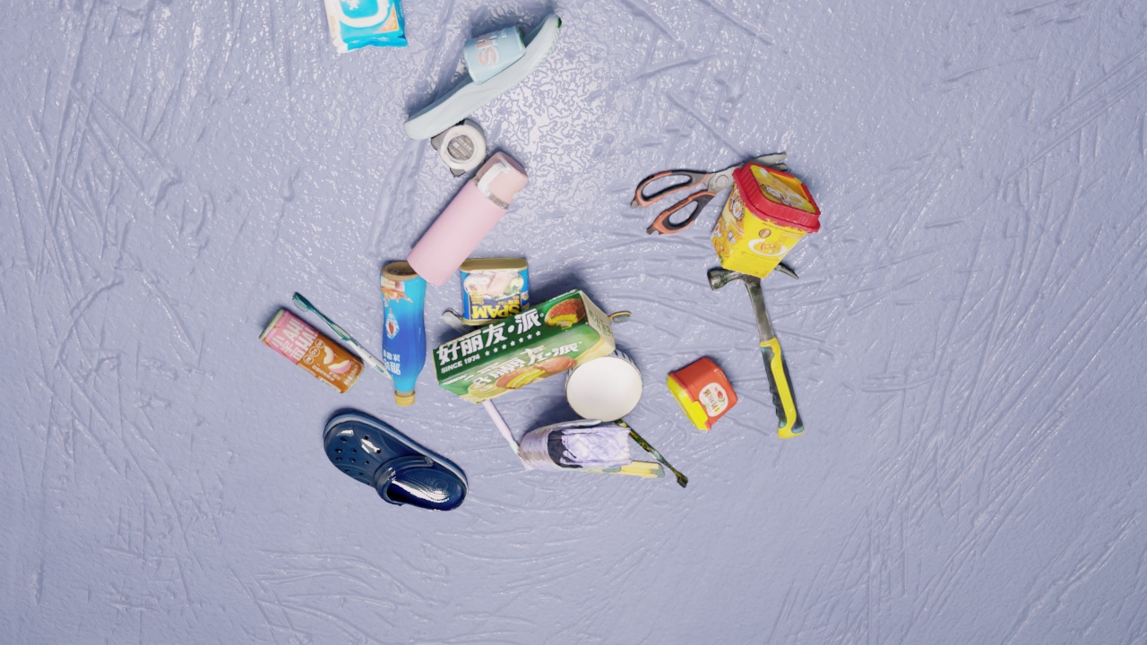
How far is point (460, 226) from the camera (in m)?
1.081
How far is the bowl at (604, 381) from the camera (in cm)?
124.7
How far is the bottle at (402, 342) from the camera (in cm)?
119.5
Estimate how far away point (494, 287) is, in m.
1.149
